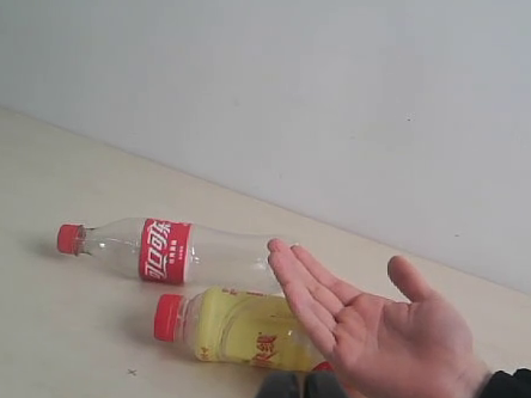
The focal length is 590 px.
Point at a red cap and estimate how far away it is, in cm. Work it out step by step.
Position in the image: (165, 319)
Endpoints: (162, 340), (171, 294)
Size in pixels = √((171 − 162)² + (340 − 294)²) = 47 px
Actual size ≈ 4.0 cm
Distance = focal length × actual size ÷ size in pixels = 590 × 4.0 ÷ 47 = 50.2 cm
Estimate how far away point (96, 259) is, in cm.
63.5
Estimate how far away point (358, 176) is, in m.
0.76
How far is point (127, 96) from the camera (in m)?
0.87
